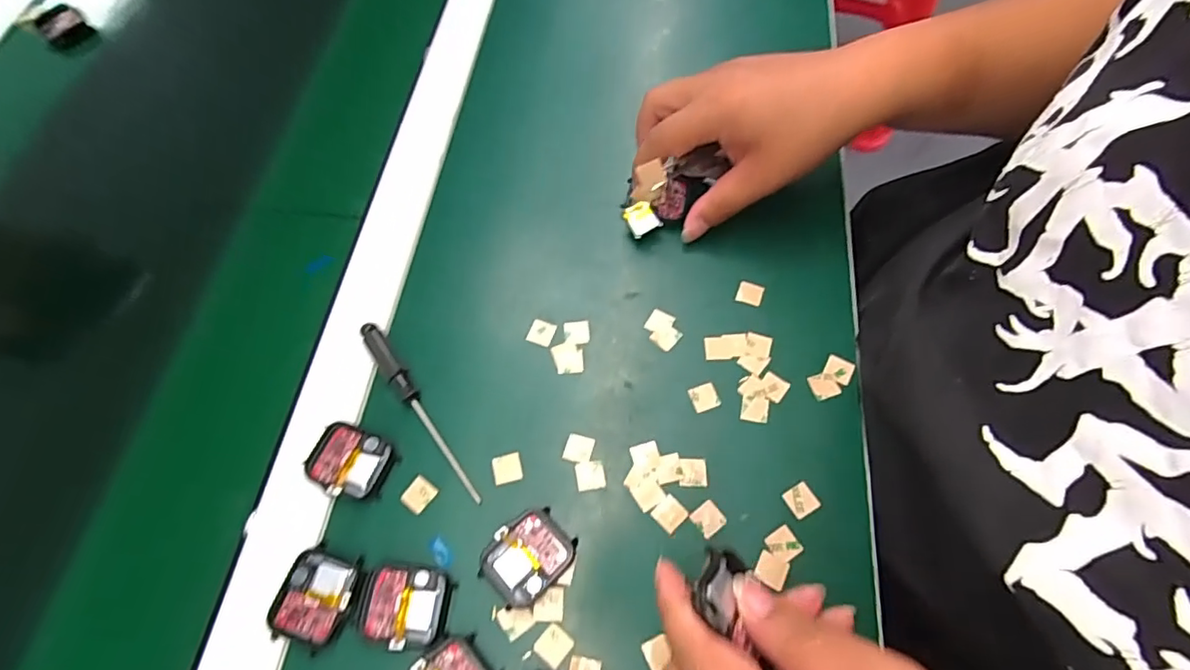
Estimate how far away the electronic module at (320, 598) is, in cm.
29.3
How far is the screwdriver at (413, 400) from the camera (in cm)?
33.7
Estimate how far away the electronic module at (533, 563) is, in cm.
30.0
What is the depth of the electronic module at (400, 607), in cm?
29.1
